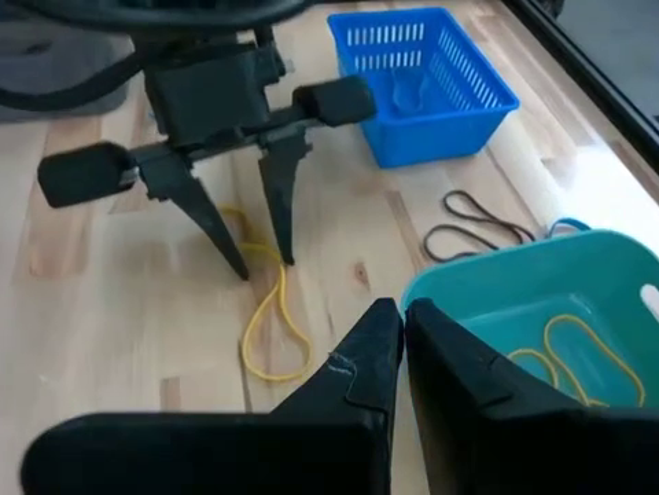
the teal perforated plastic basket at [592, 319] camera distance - 271 mm.
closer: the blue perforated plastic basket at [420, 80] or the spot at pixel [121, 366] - The spot at pixel [121, 366].
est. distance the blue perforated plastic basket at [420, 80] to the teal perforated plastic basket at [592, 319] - 265 mm.
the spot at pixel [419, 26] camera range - 408 mm.
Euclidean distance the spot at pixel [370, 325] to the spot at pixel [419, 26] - 396 mm.
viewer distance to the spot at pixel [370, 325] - 87 mm.
